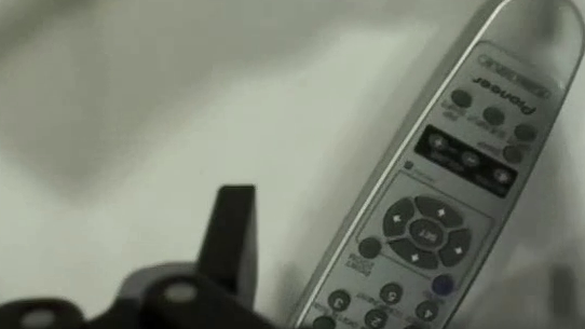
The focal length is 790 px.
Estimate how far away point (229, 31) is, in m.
0.261
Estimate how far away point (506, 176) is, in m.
0.252
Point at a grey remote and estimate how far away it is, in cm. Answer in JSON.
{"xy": [437, 184], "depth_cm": 25.2}
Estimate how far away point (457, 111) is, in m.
0.248
